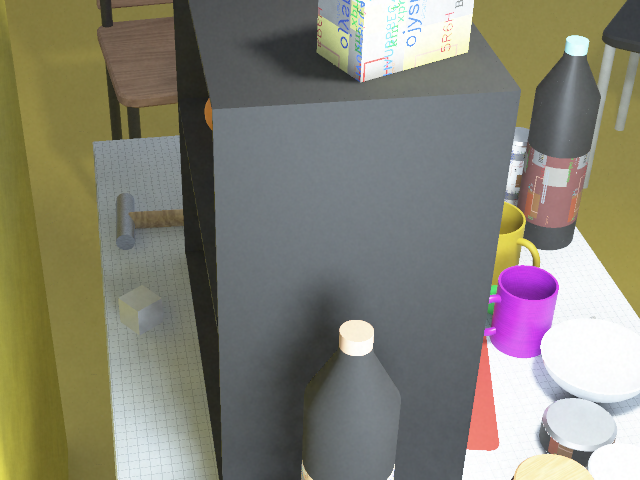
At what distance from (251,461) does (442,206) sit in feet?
1.14

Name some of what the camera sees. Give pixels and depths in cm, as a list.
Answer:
- bottle [559, 148]: 150.3 cm
- block [140, 310]: 139.6 cm

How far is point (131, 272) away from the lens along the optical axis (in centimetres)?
152.5

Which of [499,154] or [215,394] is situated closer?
[499,154]

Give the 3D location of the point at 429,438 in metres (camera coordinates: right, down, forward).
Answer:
(0.116, 0.210, 1.166)

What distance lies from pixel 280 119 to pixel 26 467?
664mm

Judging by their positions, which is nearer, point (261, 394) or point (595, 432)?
point (261, 394)

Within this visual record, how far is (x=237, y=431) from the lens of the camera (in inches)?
43.62

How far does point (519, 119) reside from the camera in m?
3.38

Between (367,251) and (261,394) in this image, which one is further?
(261,394)

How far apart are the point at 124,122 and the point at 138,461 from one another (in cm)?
217.4

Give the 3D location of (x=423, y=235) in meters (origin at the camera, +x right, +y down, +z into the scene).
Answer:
(0.095, -0.004, 1.009)

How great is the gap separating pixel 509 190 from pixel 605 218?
1.40m

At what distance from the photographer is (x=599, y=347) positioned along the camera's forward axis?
1.40 metres

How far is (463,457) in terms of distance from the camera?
1197 millimetres

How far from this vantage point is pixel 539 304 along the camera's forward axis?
135.3 centimetres

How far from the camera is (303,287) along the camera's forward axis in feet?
3.34

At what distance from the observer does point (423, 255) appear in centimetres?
102.2
